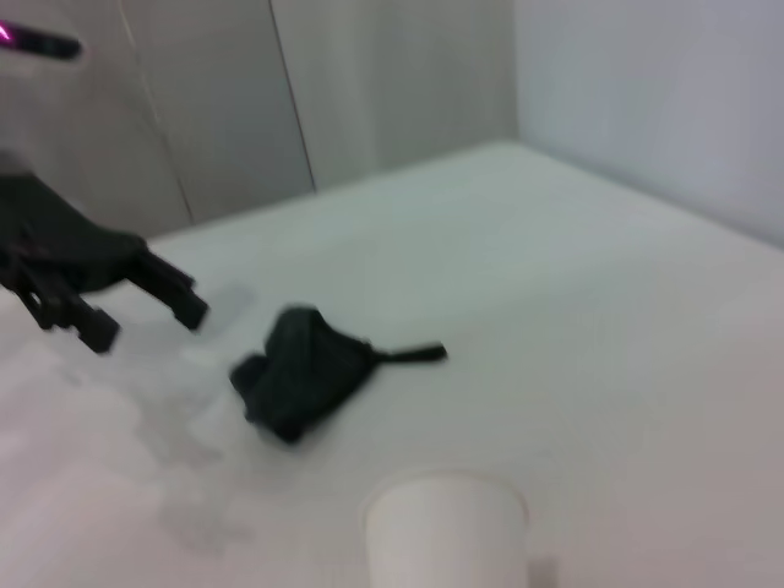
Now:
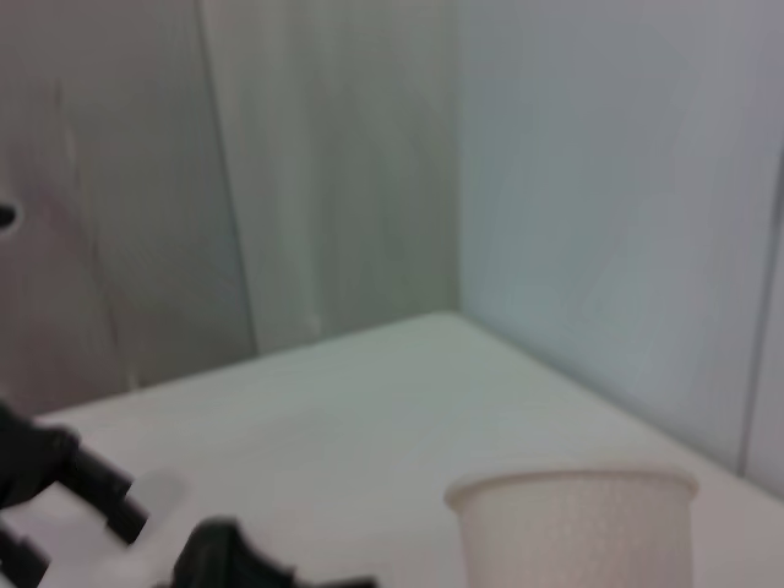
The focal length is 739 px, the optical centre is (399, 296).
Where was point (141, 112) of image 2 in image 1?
out of view
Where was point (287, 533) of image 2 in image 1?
[358, 316]
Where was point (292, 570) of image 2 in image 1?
[368, 339]
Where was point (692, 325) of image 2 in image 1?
[753, 106]
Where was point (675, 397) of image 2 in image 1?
[733, 184]
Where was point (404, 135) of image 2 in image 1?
out of view
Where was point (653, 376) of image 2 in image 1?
[712, 166]
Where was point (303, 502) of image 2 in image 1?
[371, 293]
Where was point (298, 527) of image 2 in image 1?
[368, 311]
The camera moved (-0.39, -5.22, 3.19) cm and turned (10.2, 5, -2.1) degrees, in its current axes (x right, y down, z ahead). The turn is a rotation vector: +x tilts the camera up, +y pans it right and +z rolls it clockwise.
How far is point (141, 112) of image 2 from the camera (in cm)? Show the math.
In image 1: out of view, so can't triangulate
Depth: about 152.1 cm
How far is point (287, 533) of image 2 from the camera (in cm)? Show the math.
In image 1: (358, 316)
Lens distortion: small
Corrected for the turn = (358, 316) rotated by (-10.2, -5, 2.1) degrees = (288, 448)
Disparity in y = 448 - 533 = -85 px
Pixels from centre = 448 - 296 = 152 px
Depth = (focal length * move down - pixels from centre * move ahead) / disparity = (739 * (-5.22) - 152 * 3.19) / (-85) = (-3857.58 - 484.88) / (-85) = -4342.46 / (-85) = 51.1 cm
